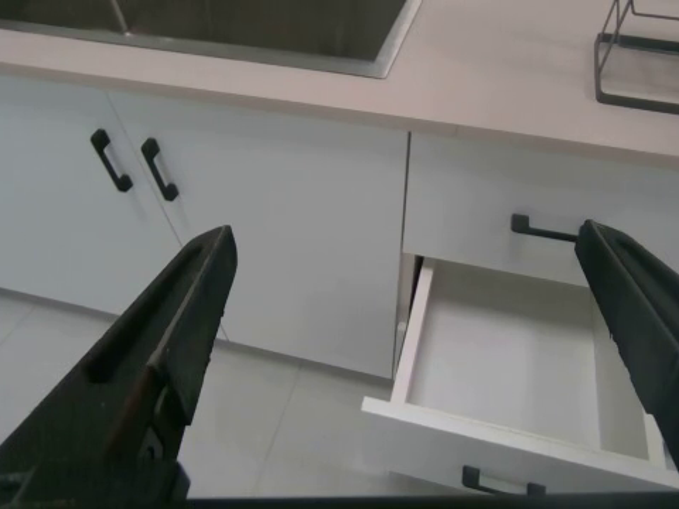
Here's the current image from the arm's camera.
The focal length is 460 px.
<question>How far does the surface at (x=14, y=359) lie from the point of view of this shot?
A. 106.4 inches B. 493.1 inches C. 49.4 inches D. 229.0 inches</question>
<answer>C.</answer>
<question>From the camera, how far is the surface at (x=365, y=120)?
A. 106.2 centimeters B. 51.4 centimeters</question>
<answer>B.</answer>
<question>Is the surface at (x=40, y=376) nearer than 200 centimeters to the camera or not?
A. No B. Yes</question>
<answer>B.</answer>
